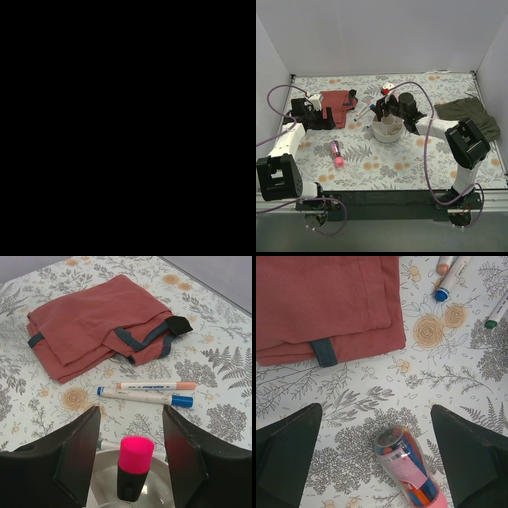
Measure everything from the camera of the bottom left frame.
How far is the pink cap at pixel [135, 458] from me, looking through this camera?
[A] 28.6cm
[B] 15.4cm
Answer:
B
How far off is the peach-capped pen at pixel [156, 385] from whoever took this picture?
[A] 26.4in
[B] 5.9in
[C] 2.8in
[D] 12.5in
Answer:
D
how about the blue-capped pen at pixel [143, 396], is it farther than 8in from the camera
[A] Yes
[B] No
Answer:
A
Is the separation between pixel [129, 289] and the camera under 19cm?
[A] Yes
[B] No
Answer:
B
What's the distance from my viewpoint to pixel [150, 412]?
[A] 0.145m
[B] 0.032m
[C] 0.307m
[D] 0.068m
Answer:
C
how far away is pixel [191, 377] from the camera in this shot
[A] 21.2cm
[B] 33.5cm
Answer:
B
